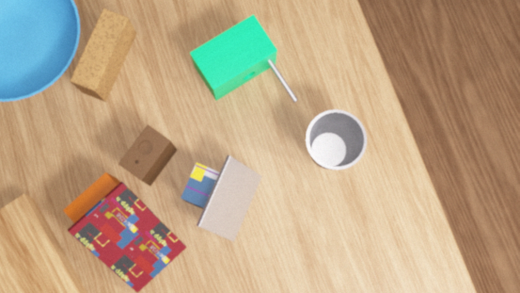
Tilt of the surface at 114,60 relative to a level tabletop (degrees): 89
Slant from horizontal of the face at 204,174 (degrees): 0
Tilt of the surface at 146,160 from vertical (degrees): 90
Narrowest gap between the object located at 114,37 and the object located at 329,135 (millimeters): 269
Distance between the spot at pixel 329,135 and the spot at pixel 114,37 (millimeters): 309
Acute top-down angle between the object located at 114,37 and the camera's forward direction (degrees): 18
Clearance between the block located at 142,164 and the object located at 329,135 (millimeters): 166
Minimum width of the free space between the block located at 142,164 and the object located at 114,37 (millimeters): 83
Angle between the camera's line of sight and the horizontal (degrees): 80
